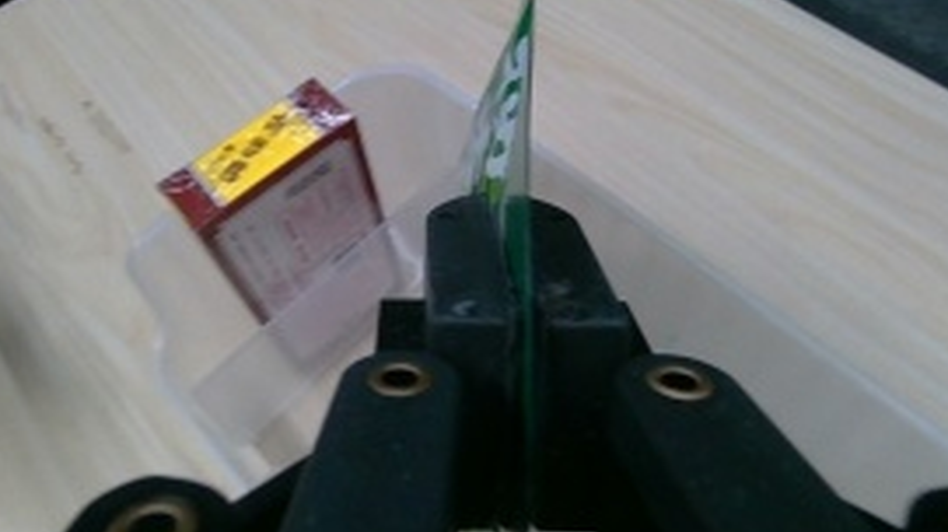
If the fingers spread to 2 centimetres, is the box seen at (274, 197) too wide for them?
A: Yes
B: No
A
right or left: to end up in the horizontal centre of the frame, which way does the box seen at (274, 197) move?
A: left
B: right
B
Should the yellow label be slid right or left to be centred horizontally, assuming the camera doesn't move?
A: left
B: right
B
